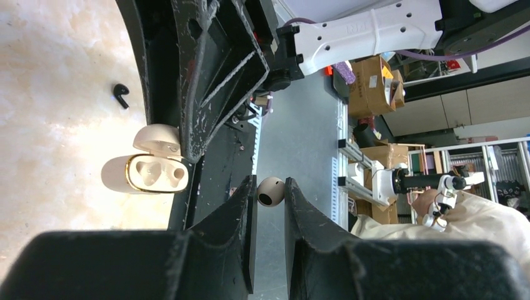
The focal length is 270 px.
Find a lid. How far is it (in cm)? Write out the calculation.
Position in the image: (157, 140)
Opposite edges: (135, 138), (179, 142)
Apparent span = sqrt((179 - 135)^2 + (142 - 138)^2) = 44 px
Actual span: about 2.4 cm
Depth = focal length * actual span / apparent span = 270 * 2.4 / 44 = 14.7 cm
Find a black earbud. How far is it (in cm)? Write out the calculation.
Position in the image: (120, 90)
Opposite edges: (120, 84), (120, 104)
Apparent span = 104 - 84 = 20 px
Actual span: about 2.6 cm
Depth = focal length * actual span / apparent span = 270 * 2.6 / 20 = 35.1 cm
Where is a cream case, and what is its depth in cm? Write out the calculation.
Position in the image: (146, 173)
Opposite edges: (144, 127), (145, 192)
Apparent span = sqrt((145 - 144)^2 + (192 - 127)^2) = 65 px
Actual span: about 3.9 cm
Depth = focal length * actual span / apparent span = 270 * 3.9 / 65 = 16.2 cm
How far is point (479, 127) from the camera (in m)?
4.147
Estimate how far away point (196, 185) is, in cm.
42.0
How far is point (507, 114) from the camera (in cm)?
391.3
